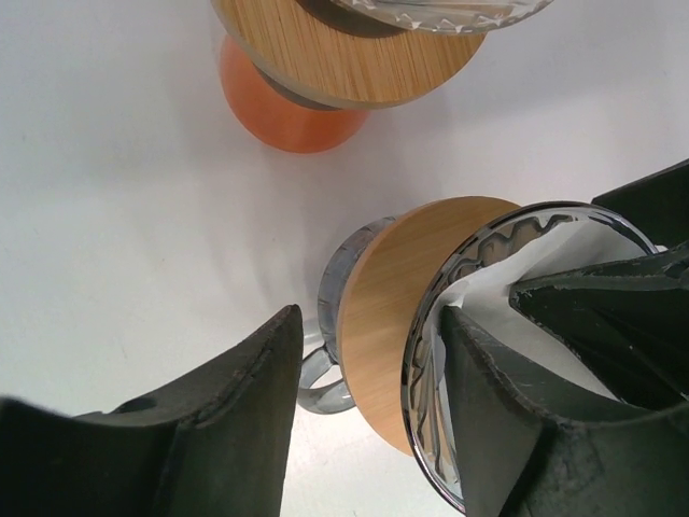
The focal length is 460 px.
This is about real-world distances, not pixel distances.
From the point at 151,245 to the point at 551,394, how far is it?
0.798ft

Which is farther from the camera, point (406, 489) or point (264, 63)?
point (406, 489)

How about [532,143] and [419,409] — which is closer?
[419,409]

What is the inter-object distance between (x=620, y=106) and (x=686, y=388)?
0.918 feet

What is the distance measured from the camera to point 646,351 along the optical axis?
0.14 metres

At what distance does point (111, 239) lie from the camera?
26.4 centimetres

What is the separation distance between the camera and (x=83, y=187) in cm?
25.9

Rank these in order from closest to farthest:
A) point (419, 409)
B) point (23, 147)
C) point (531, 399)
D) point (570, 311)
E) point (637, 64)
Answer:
point (531, 399) → point (419, 409) → point (570, 311) → point (23, 147) → point (637, 64)

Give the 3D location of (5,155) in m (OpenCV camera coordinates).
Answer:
(-0.174, -0.053, 0.249)

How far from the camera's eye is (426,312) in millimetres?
142

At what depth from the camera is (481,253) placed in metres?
0.14

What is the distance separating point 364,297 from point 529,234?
0.07 metres

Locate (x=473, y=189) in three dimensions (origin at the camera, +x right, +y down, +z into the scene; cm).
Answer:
(8.9, -4.8, 31.4)

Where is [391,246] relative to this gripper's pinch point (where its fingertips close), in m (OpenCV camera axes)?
(0.011, -0.023, 0.042)

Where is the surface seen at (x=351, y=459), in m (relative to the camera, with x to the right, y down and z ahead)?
(0.005, 0.134, 0.306)

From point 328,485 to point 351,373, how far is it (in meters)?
0.15

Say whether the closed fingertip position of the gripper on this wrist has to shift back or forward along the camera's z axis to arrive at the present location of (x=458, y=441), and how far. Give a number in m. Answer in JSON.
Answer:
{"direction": "back", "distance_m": 0.037}

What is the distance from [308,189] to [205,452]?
0.23m

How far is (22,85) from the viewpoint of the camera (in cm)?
24.8

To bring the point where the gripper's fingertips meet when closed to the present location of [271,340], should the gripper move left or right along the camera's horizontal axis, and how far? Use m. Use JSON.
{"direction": "left", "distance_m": 0.026}

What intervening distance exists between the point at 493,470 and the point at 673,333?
90 mm

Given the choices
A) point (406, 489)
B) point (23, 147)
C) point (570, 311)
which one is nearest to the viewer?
point (570, 311)

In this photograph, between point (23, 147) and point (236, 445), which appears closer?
point (236, 445)

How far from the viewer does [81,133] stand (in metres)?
0.26

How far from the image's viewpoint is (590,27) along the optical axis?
326 mm

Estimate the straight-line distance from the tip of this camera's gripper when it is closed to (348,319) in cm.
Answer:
4.1

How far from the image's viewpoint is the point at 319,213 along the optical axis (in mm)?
290
